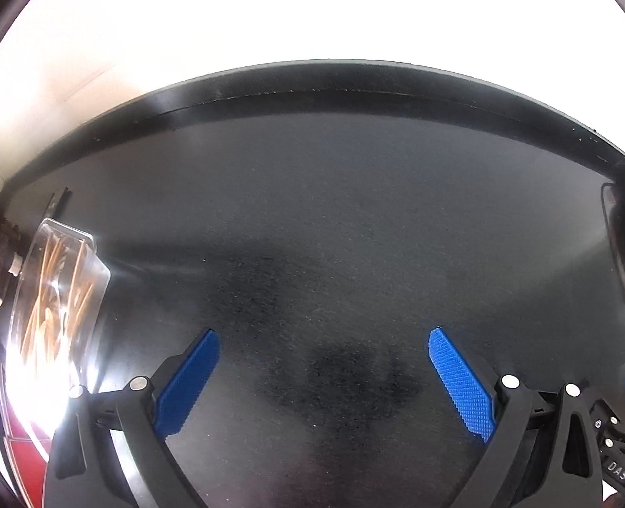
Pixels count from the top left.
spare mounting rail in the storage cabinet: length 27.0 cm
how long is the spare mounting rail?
The spare mounting rail is 27.0 cm long.
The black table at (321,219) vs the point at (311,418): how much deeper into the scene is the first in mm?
The black table at (321,219) sits 63 millimetres further back.
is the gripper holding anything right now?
No, nothing between the fingers.
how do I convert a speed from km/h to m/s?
Divide the km/h value by 3.6 to get m/s.
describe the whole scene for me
The camera looks down at a dark, scuffed surface with a raised curved rim and a bright pale area beyond it. Two dark gripper fingers with blue textured pads come in from the bottom, spread apart. At the left there's a clear container of tan sticks under strong glare, with a bit of red below it.
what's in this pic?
A two-finger gripper with blue pads is open over a mostly bare black surface, with a clear container of thin wooden-looking sticks at the left.
